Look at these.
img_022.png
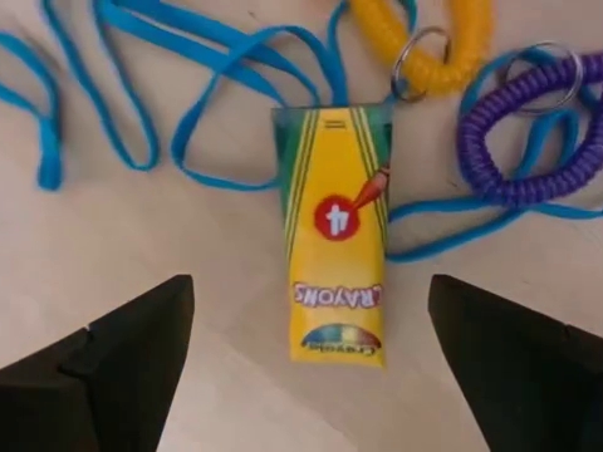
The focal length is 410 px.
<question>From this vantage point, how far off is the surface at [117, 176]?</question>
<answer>approx. 16.1 cm</answer>
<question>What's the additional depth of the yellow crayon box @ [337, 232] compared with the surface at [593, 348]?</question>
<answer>approx. 6.7 cm</answer>
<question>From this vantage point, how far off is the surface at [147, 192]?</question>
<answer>approx. 16.2 cm</answer>
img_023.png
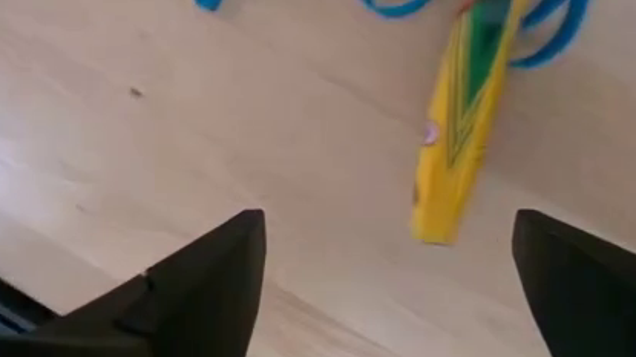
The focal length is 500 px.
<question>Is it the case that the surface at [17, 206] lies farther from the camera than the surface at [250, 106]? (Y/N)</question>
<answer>Y</answer>
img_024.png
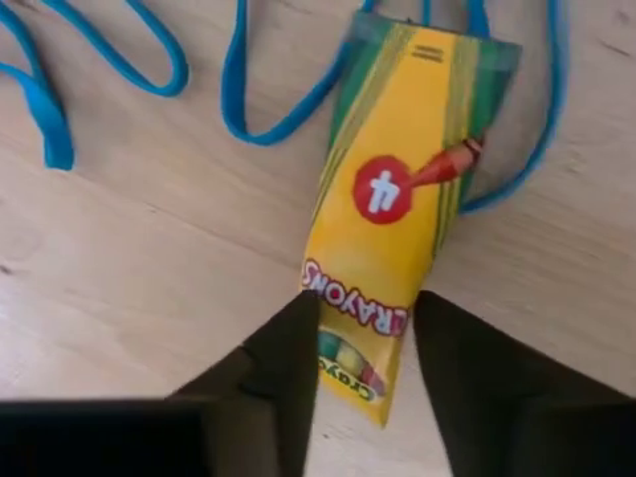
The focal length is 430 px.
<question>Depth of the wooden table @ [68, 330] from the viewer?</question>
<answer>approx. 15.8 cm</answer>
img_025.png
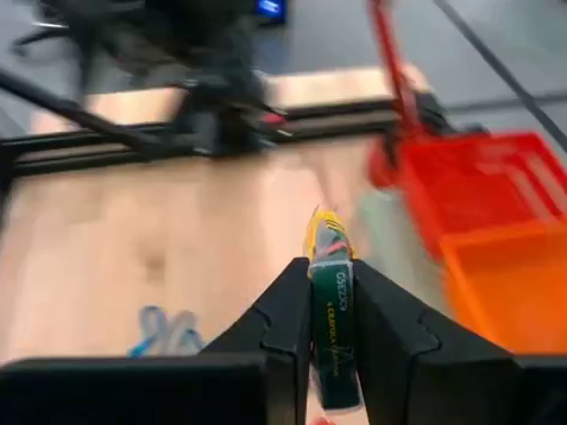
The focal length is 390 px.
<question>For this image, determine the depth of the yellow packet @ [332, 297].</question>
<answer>approx. 9.0 cm</answer>
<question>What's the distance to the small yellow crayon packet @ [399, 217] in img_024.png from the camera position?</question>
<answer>approx. 9.3 cm</answer>
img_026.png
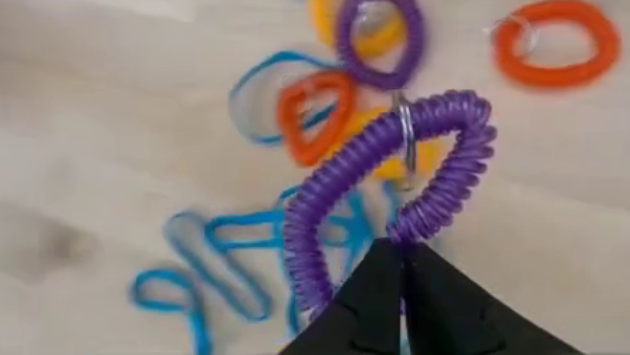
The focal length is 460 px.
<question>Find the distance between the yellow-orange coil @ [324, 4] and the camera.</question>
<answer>approx. 26.0 cm</answer>
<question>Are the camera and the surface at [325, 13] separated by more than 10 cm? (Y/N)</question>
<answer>Y</answer>
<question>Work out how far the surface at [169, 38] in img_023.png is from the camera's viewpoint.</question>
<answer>approx. 19.8 cm</answer>
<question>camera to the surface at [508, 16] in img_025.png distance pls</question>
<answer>approx. 263.4 cm</answer>
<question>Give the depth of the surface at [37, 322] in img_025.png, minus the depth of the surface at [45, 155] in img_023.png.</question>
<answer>24.7 cm</answer>
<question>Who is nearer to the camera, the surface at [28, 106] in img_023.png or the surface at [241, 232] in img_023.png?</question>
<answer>the surface at [241, 232] in img_023.png</answer>
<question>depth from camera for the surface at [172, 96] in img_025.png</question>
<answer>approx. 74.1 cm</answer>
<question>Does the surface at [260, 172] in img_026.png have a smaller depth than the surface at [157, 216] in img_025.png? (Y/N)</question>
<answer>Y</answer>
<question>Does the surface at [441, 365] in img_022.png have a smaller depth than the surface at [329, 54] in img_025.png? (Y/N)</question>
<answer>Y</answer>
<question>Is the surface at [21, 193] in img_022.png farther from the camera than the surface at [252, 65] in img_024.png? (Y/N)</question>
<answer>Y</answer>
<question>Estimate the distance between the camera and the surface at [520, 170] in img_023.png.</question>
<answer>approx. 17.2 cm</answer>
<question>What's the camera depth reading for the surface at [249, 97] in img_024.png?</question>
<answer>approx. 11.7 cm</answer>
